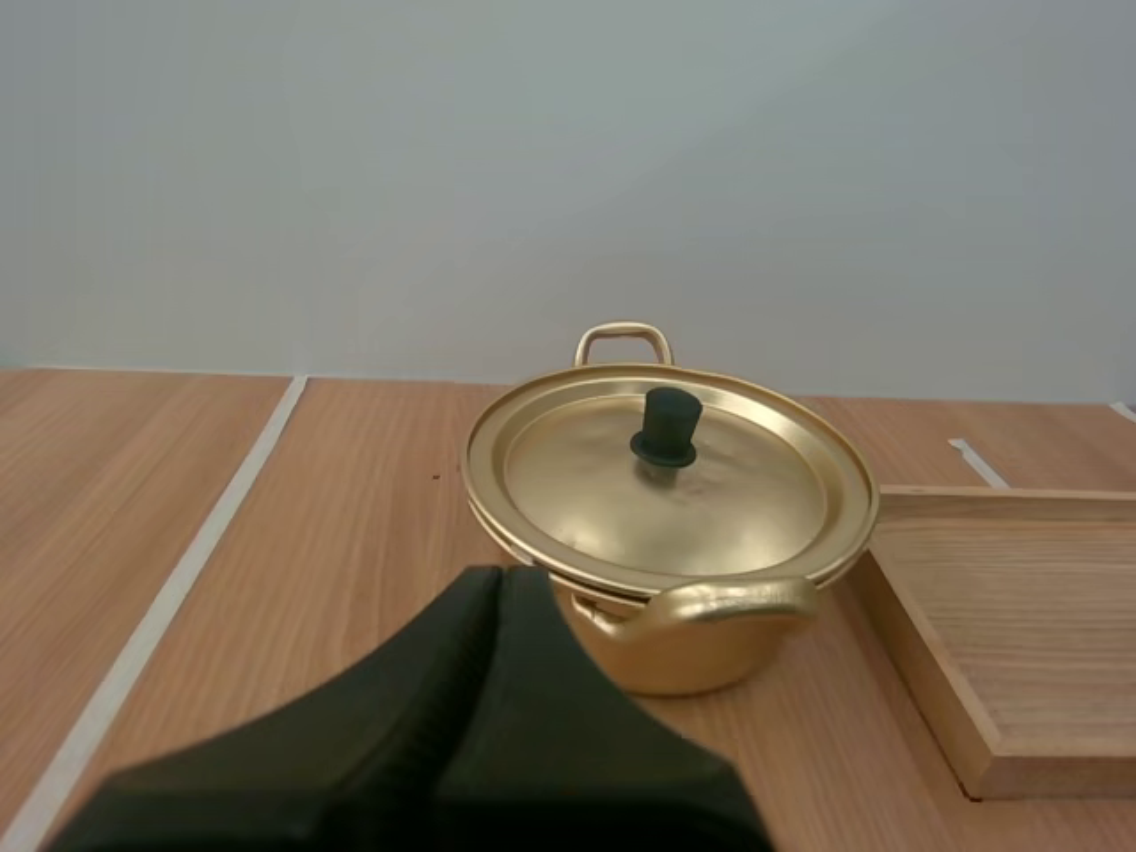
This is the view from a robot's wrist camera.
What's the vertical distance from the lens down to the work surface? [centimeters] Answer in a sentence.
It's 22.7 cm up.
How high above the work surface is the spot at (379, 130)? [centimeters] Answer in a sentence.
It's 16.4 cm up.
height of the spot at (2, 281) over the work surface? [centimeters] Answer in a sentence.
Its height is 6.0 cm.
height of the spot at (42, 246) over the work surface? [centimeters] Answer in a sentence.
Its height is 8.5 cm.
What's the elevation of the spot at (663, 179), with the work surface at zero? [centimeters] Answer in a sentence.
Its height is 14.5 cm.
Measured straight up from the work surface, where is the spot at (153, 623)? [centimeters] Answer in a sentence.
Its height is 0.0 cm.
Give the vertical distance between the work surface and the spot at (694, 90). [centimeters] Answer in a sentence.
Its height is 19.6 cm.
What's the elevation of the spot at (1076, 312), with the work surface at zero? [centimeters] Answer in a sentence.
Its height is 7.3 cm.
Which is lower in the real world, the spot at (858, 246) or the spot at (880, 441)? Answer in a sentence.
It's the spot at (880, 441).
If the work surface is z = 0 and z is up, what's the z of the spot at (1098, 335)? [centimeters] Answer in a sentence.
Its height is 5.8 cm.
